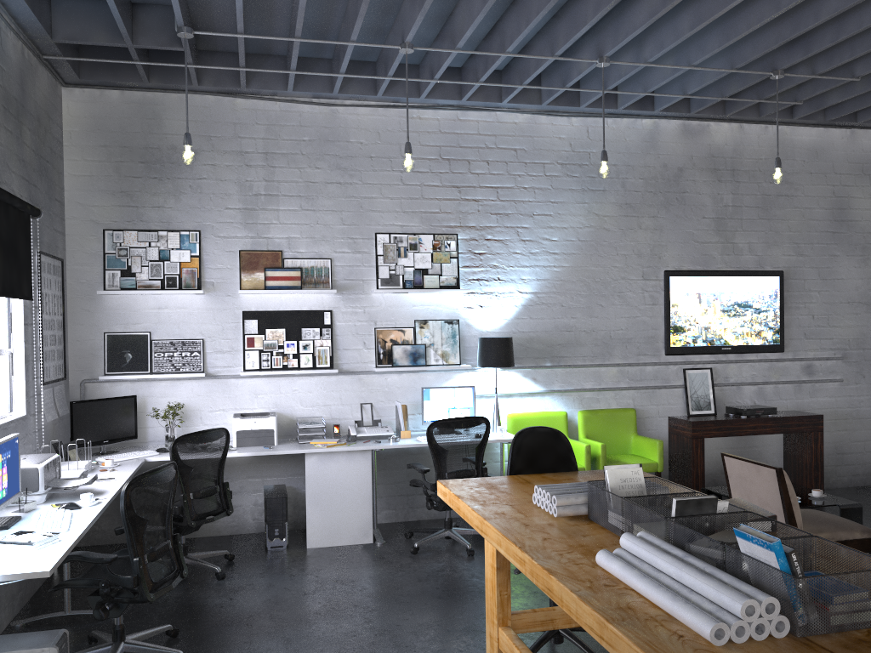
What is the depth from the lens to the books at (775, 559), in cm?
202.4
